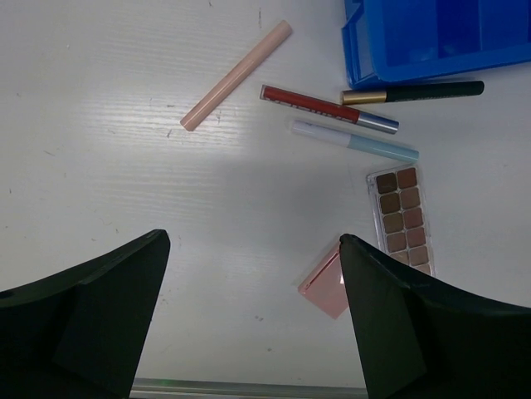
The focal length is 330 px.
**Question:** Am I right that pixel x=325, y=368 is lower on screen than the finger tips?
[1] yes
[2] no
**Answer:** [1] yes

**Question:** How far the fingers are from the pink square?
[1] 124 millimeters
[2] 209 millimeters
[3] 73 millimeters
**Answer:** [2] 209 millimeters

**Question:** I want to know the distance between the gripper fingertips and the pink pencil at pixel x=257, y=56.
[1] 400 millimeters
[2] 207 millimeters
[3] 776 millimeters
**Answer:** [2] 207 millimeters

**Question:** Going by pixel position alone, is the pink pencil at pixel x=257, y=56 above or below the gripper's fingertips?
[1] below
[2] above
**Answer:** [2] above

